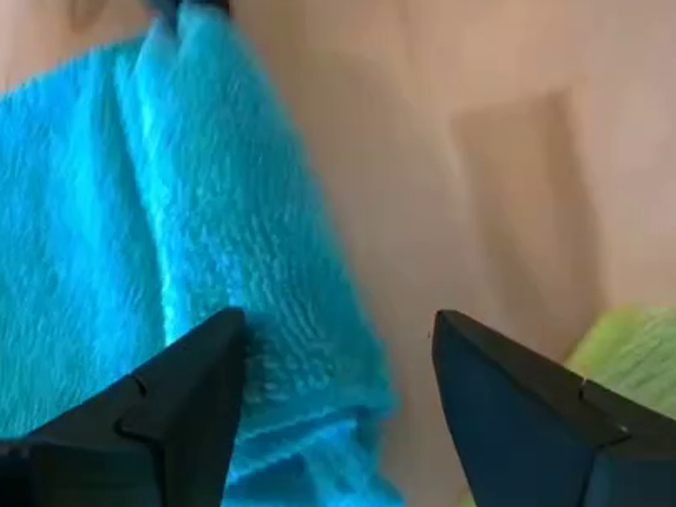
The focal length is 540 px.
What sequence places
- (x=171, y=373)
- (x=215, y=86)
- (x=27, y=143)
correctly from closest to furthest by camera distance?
(x=171, y=373) < (x=215, y=86) < (x=27, y=143)

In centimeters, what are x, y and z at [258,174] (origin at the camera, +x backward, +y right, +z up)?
(-12.8, -1.9, 1.9)

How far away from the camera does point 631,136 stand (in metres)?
0.149

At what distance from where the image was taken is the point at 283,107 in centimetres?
17.2

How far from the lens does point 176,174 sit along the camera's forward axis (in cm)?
12.7

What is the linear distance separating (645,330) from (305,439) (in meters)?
0.086

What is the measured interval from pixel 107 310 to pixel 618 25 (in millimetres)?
165

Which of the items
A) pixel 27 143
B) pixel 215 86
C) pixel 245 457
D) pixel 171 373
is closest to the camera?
pixel 171 373

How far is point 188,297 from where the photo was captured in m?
0.117

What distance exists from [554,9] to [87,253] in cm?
15.5

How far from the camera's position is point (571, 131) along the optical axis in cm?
15.3

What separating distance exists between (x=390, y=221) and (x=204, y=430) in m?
0.093

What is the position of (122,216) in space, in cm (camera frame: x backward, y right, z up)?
(-14.9, -6.1, 1.0)

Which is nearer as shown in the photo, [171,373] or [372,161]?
[171,373]

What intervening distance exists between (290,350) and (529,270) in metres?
0.069

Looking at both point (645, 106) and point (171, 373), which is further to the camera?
point (645, 106)

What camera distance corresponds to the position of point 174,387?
0.070 metres

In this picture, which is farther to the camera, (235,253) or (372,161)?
(372,161)

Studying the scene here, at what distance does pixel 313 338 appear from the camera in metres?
0.115

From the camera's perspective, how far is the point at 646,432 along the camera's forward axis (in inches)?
2.53

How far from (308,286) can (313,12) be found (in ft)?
0.353

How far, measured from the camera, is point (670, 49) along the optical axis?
15.4 centimetres

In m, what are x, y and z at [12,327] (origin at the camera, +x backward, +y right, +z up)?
(-0.148, -0.093, -0.021)
